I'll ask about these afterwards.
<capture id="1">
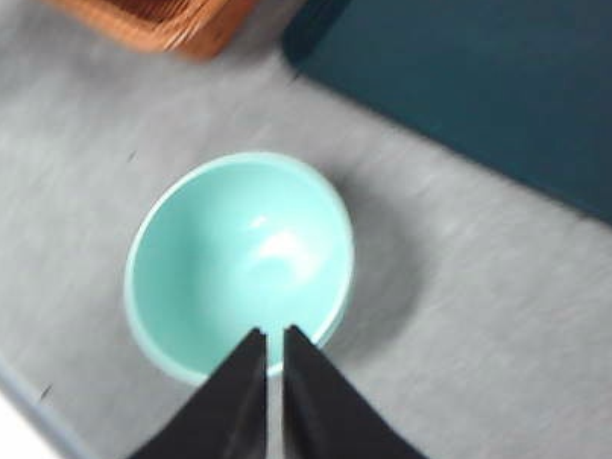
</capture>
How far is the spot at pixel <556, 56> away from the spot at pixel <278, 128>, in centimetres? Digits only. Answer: 16.6
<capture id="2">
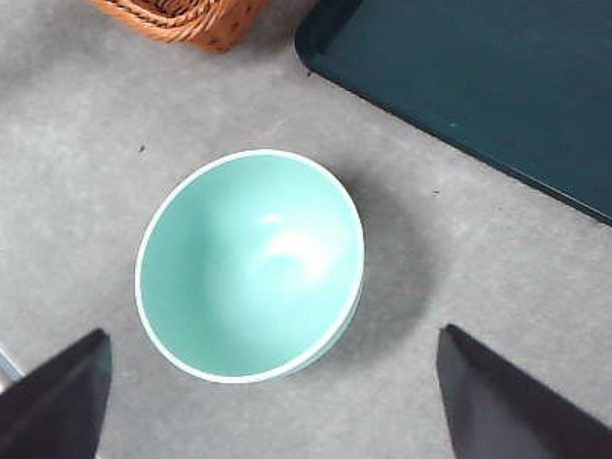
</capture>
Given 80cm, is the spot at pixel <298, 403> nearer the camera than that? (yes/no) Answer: Yes.
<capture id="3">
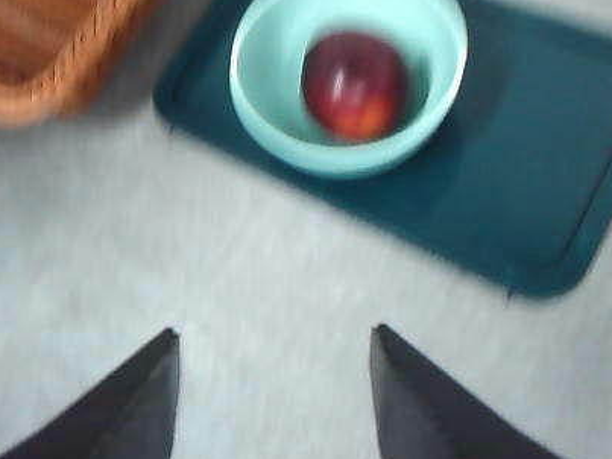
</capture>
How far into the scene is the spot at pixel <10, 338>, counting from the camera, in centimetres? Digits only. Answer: 38.8
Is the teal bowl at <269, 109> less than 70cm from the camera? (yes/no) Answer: Yes.
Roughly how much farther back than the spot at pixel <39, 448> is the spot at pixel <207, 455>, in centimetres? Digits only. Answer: 26.9
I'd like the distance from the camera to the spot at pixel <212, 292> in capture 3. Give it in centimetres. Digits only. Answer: 37.9
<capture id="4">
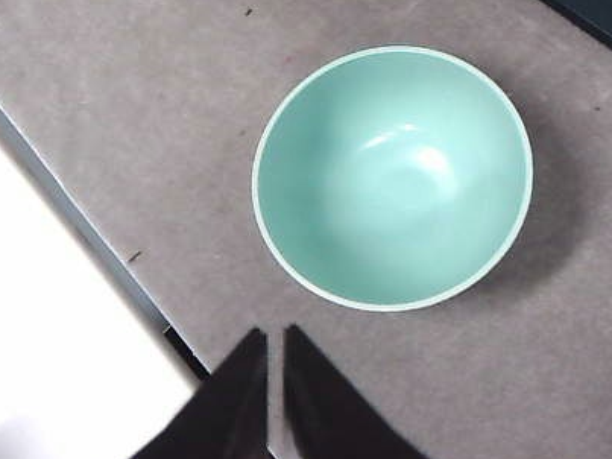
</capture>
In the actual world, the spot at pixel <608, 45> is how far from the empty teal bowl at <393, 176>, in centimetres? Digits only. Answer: 12.1
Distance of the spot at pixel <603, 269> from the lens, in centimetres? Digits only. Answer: 31.7
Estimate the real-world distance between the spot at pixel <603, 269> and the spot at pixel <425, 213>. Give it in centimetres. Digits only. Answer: 8.2
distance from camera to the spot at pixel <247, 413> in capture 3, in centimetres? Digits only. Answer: 35.5
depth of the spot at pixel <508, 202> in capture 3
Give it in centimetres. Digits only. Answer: 36.6
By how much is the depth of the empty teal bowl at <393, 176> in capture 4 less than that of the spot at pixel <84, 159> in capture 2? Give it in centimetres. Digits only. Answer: 11.3
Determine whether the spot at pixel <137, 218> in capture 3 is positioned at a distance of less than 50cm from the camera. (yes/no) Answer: Yes.
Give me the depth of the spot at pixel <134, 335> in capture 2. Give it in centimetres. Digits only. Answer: 40.2
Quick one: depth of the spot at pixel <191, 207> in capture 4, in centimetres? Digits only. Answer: 37.7
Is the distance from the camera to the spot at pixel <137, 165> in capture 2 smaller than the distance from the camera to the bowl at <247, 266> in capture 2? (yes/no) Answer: No.
